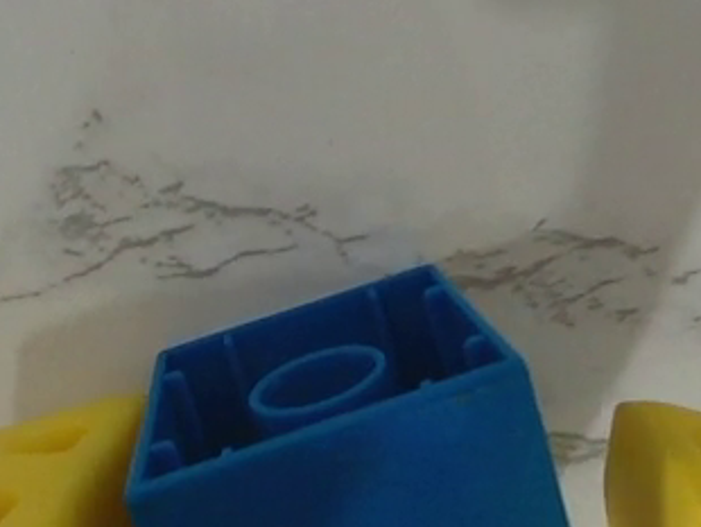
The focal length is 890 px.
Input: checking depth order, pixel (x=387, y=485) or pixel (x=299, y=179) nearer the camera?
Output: pixel (x=387, y=485)
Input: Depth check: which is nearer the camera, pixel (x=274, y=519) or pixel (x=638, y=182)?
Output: pixel (x=274, y=519)
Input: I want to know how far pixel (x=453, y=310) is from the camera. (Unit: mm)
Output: 88
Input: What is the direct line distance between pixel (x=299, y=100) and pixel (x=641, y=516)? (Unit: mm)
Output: 53
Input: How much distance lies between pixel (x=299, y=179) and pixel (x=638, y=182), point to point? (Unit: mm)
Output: 39
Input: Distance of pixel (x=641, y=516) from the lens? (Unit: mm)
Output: 86
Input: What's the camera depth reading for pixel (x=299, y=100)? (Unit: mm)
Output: 92
